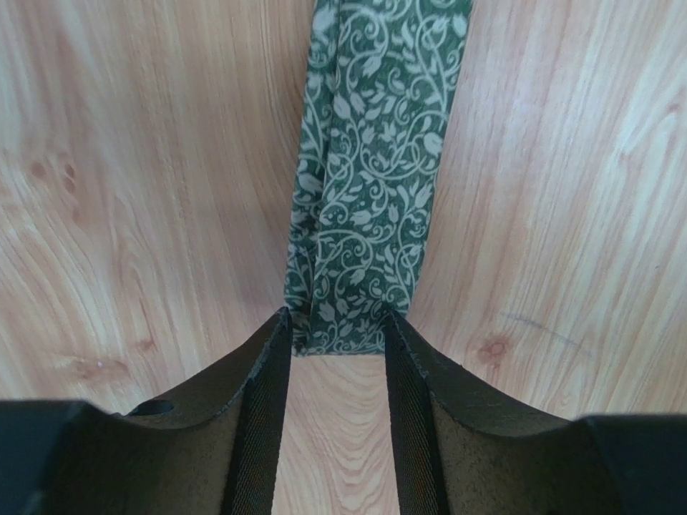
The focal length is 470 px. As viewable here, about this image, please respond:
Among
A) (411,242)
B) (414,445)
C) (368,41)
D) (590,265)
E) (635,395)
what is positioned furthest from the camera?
(635,395)

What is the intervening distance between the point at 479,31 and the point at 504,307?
9.6 cm

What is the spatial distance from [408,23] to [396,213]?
0.050 meters

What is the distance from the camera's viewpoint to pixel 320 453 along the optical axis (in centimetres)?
22.2

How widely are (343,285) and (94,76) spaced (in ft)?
0.324

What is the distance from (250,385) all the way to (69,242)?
4.83 inches

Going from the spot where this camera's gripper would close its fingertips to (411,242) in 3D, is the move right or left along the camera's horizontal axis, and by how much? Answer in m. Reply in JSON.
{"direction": "right", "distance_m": 0.022}

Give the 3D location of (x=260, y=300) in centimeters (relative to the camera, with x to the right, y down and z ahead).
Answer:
(-3.2, 1.7, 17.8)

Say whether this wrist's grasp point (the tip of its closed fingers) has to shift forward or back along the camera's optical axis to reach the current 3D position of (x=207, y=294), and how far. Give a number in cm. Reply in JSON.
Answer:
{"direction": "forward", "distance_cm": 2.9}

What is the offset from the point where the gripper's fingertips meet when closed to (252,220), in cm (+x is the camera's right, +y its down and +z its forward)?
(-3.0, -3.3, 1.2)

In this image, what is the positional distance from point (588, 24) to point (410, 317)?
10.8 centimetres

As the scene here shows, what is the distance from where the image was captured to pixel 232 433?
68 mm

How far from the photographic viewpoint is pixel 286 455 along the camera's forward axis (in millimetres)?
224

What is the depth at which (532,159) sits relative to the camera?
14.4 cm

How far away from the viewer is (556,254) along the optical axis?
0.160m

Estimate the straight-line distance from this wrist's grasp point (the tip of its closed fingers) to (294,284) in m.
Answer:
0.018

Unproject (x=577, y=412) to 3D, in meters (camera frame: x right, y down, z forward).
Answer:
(0.101, 0.067, 0.198)

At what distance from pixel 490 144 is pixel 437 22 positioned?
41 mm

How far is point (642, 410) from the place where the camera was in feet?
0.640

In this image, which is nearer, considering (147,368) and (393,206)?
(393,206)

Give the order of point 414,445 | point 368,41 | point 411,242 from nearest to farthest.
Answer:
point 414,445
point 368,41
point 411,242

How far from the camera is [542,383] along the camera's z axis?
191 mm

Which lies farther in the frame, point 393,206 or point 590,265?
point 590,265

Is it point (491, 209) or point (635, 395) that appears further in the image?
point (635, 395)

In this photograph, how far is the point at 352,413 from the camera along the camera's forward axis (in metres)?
0.206

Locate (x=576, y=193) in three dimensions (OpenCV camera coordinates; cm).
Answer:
(7.5, -2.1, 14.9)

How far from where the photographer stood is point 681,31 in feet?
0.408
